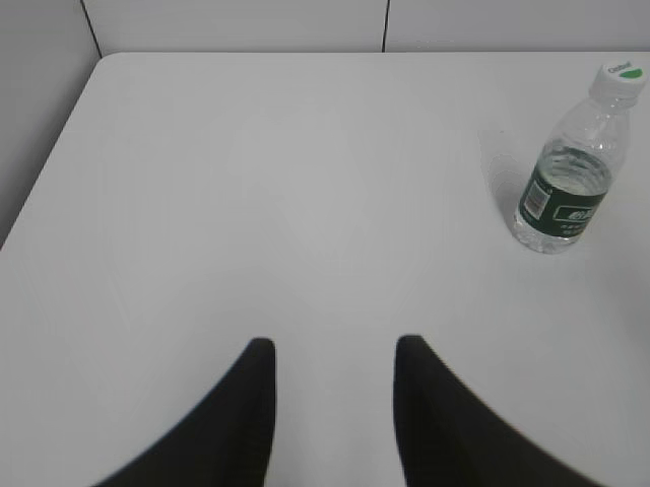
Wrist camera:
Q1. my fingertips and the cap near (621, 76): how far apart?
A1. 33.7 cm

